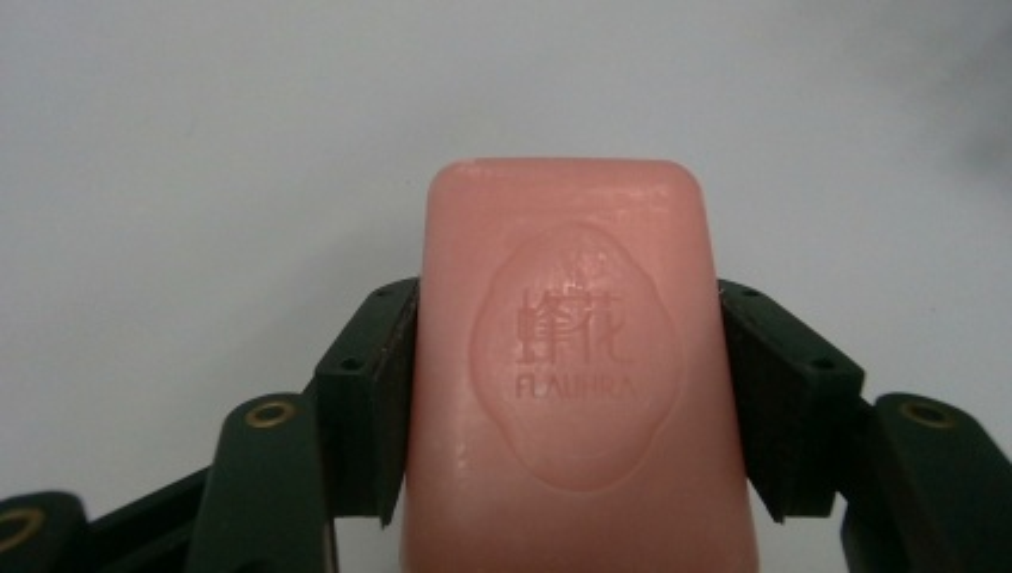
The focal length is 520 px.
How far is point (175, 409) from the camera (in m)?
0.141
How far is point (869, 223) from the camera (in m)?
0.172
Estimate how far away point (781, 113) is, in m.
0.191
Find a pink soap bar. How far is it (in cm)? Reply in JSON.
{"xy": [578, 471], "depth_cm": 7.4}
